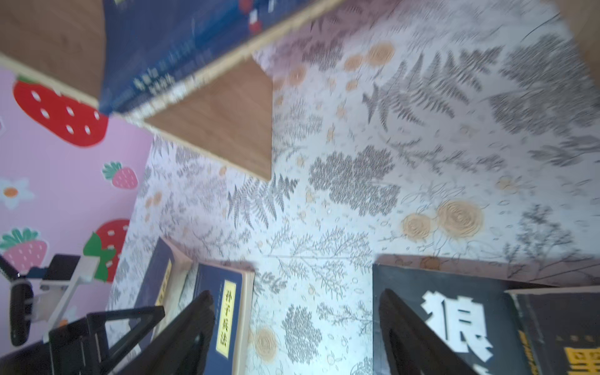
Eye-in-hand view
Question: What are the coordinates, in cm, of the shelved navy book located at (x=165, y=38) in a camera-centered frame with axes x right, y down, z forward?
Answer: (-8.4, -8.7, 13.4)

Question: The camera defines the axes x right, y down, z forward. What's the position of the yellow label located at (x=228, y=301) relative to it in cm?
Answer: (-10.6, 17.0, 32.7)

